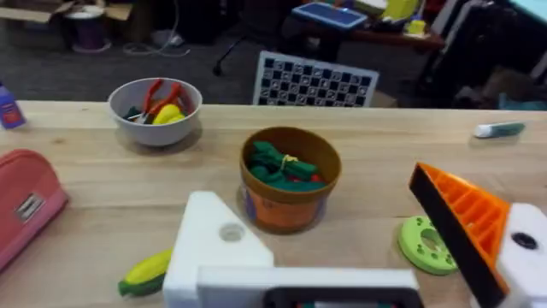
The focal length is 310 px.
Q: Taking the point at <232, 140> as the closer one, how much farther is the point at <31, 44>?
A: 2.07 m.
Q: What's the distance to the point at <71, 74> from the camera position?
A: 2.40 m.
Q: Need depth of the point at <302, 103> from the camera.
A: 1.73 m.
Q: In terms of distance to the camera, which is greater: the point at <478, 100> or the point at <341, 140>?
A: The point at <478, 100>.
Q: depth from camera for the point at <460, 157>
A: 0.64 m.
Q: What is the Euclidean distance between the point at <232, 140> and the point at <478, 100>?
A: 2.26 m.
